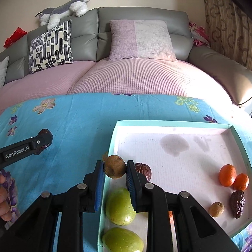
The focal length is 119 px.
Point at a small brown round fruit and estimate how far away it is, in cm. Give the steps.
Pixel: (114, 169)
Endpoints: (114, 154), (114, 178)
Apparent size = 178 - 154 = 24 px
Real size: about 2.5 cm
Distance from the camera = focal length * real size / apparent size = 119 * 2.5 / 24 = 12.4 cm
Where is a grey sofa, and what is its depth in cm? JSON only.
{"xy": [83, 38], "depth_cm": 68.6}
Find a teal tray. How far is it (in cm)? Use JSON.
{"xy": [172, 123], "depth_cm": 20.9}
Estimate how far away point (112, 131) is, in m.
0.24
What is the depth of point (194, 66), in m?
0.50
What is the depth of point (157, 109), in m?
0.27
